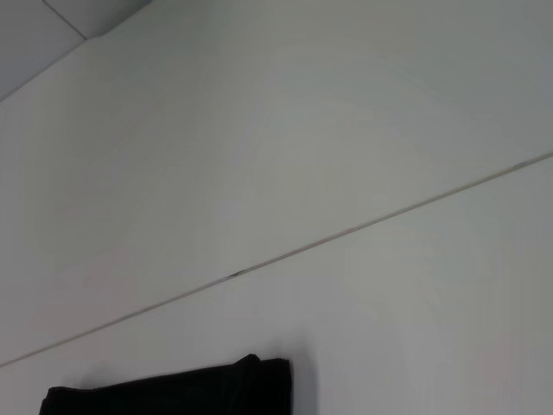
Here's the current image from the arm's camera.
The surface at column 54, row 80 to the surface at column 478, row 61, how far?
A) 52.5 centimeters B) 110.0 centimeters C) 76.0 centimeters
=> C
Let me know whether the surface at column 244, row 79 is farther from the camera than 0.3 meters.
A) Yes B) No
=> A
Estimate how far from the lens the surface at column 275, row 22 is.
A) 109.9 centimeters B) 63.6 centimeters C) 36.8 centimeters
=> B
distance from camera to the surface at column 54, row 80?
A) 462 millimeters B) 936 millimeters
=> B
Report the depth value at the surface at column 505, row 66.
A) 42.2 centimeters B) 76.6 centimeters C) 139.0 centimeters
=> A
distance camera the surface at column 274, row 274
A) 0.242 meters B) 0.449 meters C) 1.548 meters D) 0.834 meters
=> B
